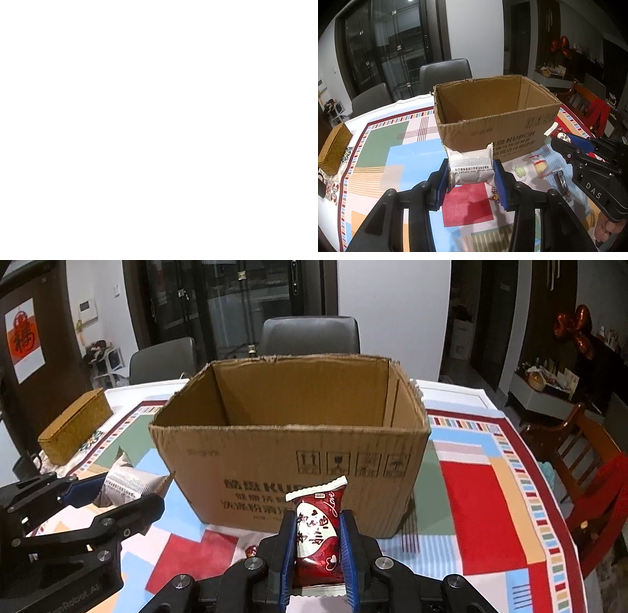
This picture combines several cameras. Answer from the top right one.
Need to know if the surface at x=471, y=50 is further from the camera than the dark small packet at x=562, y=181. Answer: Yes.
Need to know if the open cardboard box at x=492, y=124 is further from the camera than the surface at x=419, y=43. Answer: No.
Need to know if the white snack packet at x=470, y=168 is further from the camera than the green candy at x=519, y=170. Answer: No.
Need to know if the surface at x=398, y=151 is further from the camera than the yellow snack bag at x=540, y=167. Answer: Yes.
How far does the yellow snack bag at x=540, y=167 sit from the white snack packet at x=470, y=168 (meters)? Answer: Straight line: 0.213 m.
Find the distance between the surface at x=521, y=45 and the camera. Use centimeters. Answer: Around 214.9 cm.
